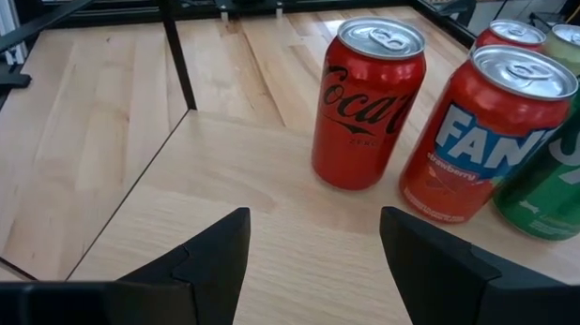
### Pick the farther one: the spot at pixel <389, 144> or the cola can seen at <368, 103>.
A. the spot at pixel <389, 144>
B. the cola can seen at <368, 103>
A

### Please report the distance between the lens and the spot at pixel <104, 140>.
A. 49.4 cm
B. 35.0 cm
B

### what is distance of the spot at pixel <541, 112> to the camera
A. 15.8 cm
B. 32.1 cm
A

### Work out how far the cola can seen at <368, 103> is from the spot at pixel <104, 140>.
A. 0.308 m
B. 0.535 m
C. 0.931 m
A

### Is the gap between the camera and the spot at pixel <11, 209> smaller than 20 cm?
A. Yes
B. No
B

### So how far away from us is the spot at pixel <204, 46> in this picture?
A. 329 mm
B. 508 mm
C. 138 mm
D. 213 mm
B

